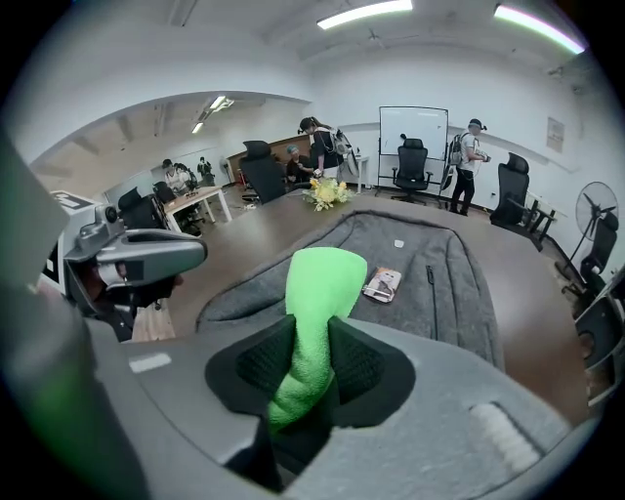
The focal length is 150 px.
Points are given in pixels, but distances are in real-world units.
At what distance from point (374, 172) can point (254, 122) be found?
4109 mm

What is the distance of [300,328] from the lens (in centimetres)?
9.5

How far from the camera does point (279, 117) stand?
3346 mm

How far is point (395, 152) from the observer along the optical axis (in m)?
2.244

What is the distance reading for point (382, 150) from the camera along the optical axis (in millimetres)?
2352

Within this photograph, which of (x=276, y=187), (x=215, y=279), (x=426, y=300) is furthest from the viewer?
(x=276, y=187)

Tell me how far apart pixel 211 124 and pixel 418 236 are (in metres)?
7.872

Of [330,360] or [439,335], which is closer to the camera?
[330,360]

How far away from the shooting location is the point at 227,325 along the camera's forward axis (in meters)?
0.120

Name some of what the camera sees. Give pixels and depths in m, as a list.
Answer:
- bright green terry cloth (317, 288): 0.102 m

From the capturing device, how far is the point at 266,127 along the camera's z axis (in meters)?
3.719

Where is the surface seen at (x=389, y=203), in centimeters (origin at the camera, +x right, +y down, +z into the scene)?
(31.0, -16.6, 55.5)

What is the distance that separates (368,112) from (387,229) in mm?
3383

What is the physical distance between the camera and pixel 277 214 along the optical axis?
1.900ft

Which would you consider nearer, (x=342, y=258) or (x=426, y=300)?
(x=342, y=258)

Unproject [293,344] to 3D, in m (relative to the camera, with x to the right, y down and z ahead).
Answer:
(-0.014, 0.073, 0.094)

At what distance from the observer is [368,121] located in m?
2.385

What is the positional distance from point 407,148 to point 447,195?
51.31 inches
